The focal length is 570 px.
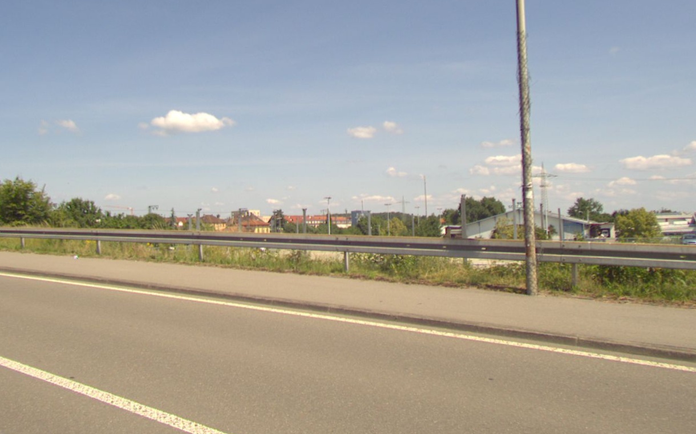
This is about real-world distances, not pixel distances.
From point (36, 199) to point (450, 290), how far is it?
19128 millimetres

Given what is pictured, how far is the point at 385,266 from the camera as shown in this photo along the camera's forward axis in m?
11.2

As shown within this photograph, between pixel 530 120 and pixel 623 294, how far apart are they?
264cm

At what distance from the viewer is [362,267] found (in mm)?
11279

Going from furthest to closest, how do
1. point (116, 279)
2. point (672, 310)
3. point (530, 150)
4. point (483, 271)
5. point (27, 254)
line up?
point (27, 254) → point (116, 279) → point (483, 271) → point (530, 150) → point (672, 310)

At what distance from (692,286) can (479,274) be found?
2.95m

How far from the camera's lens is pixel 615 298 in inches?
318

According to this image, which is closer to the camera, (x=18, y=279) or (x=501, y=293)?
(x=501, y=293)

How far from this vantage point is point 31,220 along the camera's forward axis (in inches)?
840

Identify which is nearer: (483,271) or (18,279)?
(483,271)

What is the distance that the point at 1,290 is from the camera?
994 cm

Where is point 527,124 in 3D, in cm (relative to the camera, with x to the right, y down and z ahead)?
(257, -131, 842)

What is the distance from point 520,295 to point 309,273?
3977 mm

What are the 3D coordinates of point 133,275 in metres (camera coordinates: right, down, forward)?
(-4.36, 1.16, 11.34)

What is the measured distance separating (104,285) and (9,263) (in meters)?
6.04

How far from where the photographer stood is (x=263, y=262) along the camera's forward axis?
494 inches

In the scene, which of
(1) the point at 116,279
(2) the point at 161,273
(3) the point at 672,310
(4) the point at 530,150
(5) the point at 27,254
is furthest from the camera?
(5) the point at 27,254

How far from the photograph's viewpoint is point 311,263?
38.4 ft

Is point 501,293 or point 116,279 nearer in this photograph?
point 501,293

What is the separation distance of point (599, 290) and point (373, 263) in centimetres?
447

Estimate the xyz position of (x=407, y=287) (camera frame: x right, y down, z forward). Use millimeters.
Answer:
(941, 1111, 9396)

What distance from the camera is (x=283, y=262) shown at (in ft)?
39.8

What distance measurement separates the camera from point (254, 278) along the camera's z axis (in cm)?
1080
